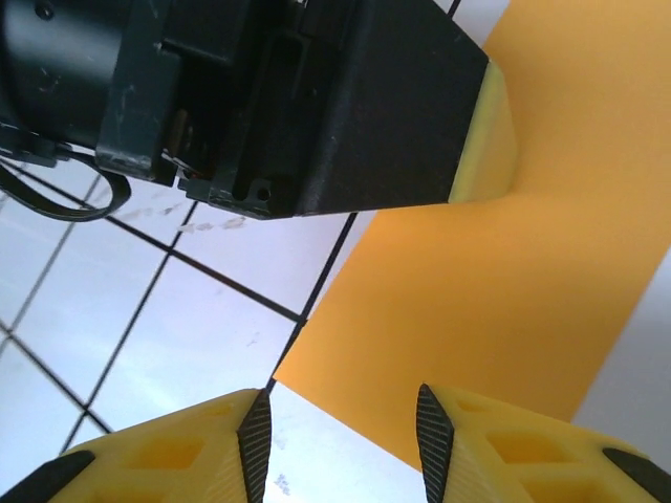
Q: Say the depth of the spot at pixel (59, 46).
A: ~8.7 cm.
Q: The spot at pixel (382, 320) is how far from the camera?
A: ~17.0 cm.
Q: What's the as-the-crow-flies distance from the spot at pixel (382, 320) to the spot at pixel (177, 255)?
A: ~13.2 cm.
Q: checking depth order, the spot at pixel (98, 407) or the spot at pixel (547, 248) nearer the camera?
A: The spot at pixel (547, 248).
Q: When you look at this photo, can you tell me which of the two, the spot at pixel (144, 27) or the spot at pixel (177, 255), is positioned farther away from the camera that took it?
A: The spot at pixel (177, 255).
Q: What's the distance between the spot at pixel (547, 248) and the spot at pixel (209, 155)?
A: ~13.0 cm.
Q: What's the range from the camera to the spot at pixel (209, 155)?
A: ~9.5 cm.
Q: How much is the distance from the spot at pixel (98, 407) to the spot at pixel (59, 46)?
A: ~20.3 cm.
